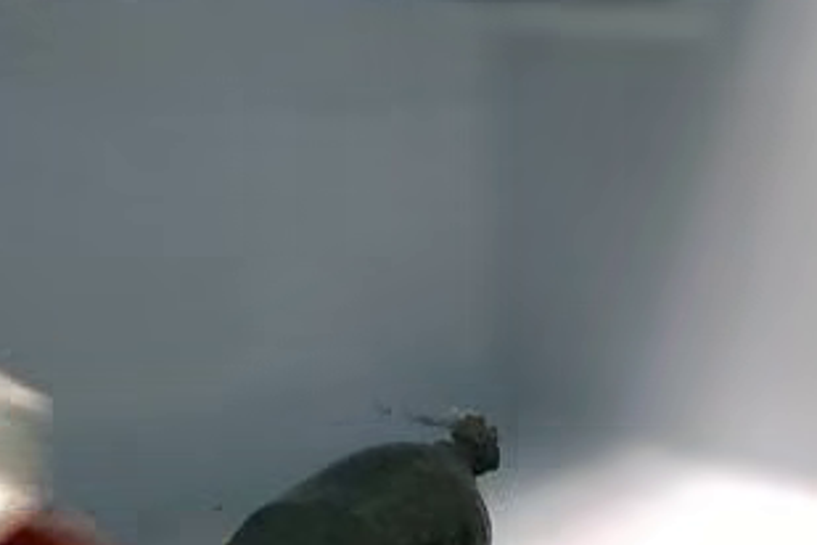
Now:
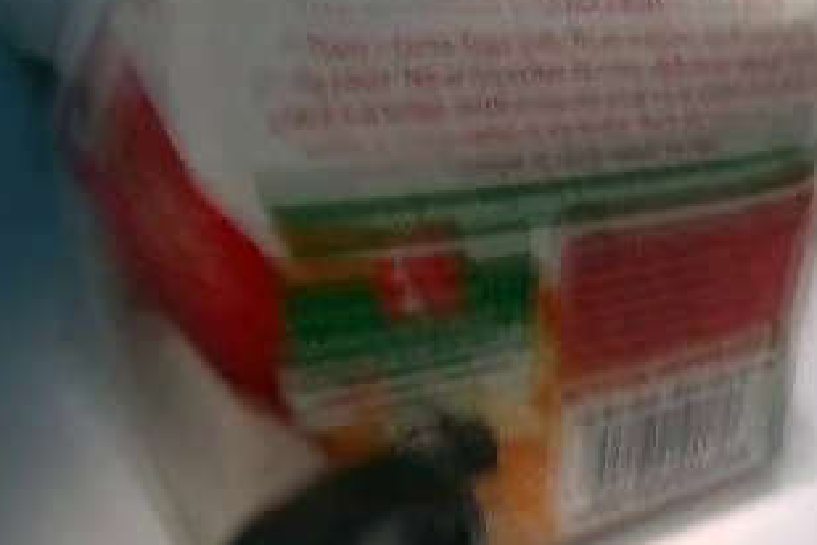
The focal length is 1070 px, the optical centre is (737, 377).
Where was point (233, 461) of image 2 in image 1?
out of view
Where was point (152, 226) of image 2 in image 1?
out of view
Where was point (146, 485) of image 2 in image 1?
out of view
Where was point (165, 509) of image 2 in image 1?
out of view
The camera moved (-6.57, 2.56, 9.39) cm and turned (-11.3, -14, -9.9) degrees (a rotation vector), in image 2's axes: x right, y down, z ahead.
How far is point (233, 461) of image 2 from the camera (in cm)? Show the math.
Match in image 1: out of view, so can't triangulate
Estimated depth ≈ 9.9 cm
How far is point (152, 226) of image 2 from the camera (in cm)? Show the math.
Match in image 1: out of view, so can't triangulate
Estimated depth ≈ 9.3 cm
